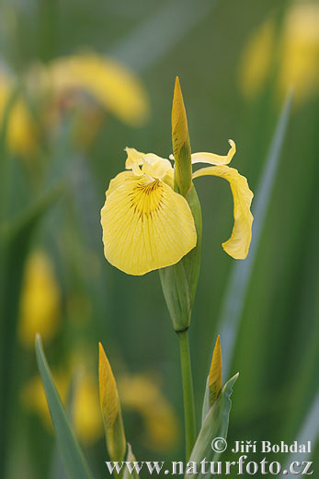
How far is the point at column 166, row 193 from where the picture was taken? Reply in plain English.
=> About 18.1 inches from the camera.
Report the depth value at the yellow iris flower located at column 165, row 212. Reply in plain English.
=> Maybe 17.9 inches.
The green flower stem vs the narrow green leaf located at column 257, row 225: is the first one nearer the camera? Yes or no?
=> Yes.
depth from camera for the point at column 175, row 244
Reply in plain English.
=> It's about 17.5 inches away.
